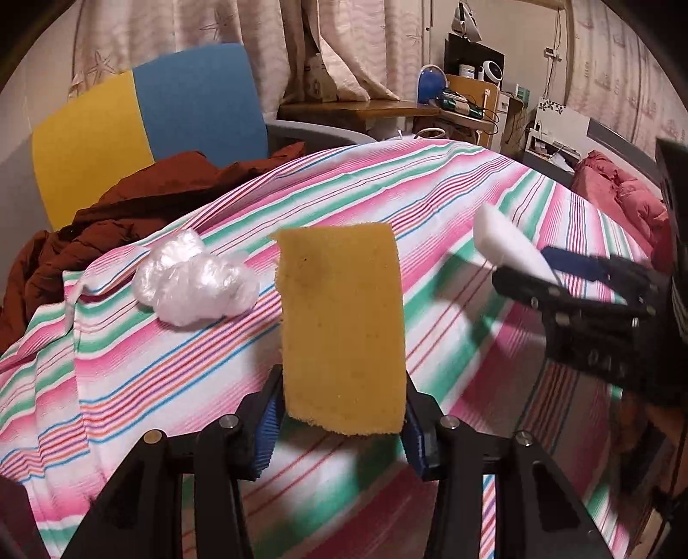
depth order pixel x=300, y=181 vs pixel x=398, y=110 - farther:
pixel x=398, y=110
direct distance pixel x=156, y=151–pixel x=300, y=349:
78.9 cm
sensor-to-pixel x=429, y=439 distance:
6.9 cm
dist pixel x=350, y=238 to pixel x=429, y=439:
7.4 cm
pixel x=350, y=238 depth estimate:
9.5 cm
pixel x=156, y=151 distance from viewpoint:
51.9 cm
